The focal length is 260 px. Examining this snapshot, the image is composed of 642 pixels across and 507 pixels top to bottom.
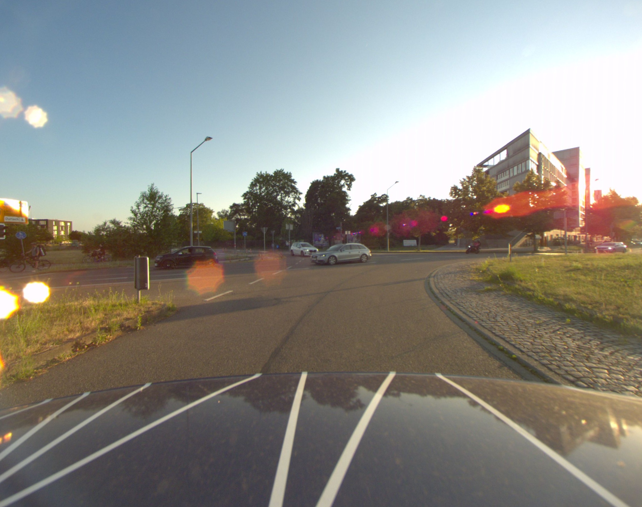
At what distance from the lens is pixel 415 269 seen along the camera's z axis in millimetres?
14433

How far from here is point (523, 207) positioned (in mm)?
41582

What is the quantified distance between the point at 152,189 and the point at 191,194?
25.6ft

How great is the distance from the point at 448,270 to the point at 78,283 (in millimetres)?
17494

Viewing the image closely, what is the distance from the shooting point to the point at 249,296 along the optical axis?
804 cm

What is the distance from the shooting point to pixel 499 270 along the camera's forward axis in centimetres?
1143

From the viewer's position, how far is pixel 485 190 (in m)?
39.6

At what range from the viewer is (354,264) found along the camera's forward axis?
18.2 m

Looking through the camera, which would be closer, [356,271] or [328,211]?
[356,271]

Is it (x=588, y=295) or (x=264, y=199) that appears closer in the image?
(x=588, y=295)

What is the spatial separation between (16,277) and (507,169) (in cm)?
9797

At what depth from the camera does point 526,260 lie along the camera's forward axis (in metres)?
15.7

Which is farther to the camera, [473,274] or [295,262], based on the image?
[295,262]

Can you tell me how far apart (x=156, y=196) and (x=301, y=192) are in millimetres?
45576

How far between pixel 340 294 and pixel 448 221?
40.5 metres

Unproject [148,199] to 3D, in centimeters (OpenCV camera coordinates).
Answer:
(-1774, -550, 2548)

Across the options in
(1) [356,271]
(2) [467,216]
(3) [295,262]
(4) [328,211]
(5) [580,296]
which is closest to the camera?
(5) [580,296]

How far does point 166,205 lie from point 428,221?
1412 inches

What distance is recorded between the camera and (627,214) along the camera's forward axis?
51.7 meters

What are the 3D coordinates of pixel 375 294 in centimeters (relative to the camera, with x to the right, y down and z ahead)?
(163, 122, 811)

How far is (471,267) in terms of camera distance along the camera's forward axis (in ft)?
46.7

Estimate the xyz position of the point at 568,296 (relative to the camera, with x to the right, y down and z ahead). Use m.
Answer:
(5.50, 0.96, 6.25)

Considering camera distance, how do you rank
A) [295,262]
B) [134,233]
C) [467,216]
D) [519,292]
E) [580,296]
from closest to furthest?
[580,296] < [519,292] < [295,262] < [134,233] < [467,216]
